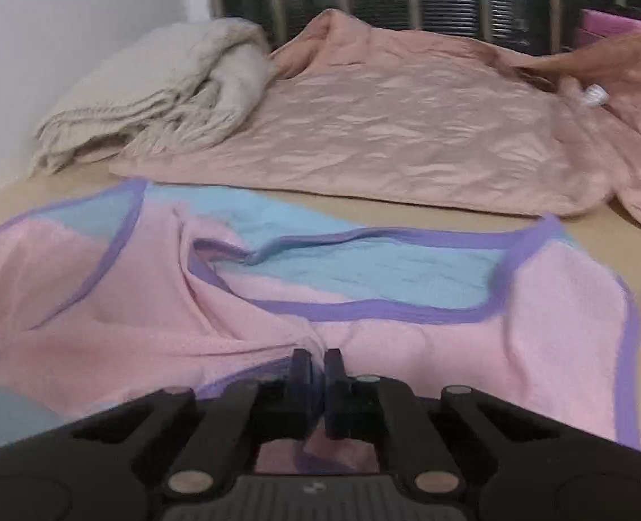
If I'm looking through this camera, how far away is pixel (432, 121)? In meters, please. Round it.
Looks like 0.40 meters.
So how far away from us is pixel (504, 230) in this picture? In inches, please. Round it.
About 10 inches from the camera.
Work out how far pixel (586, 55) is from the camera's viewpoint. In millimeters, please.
Roughly 396 millimeters.
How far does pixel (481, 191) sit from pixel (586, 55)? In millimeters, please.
~322 millimeters
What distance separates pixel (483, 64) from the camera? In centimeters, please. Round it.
About 61 centimeters from the camera.
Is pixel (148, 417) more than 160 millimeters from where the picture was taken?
no
